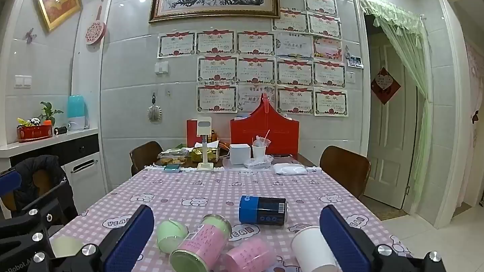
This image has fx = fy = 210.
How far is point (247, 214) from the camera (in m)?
0.47
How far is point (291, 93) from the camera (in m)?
1.38
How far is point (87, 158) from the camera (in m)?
1.27
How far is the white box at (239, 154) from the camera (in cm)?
107.0
